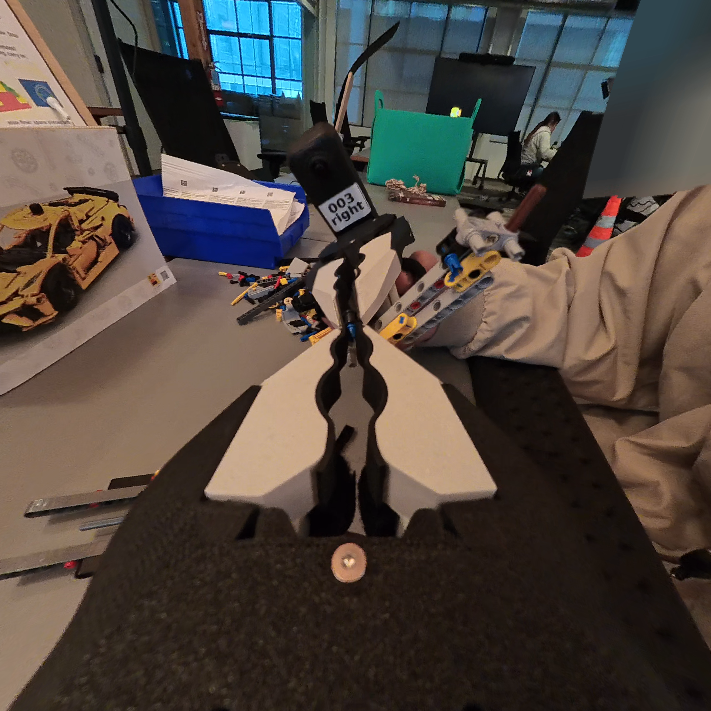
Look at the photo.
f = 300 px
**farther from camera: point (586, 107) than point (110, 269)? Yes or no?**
Yes

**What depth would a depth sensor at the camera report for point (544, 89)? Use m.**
4.971

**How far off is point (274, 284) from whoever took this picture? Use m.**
0.460

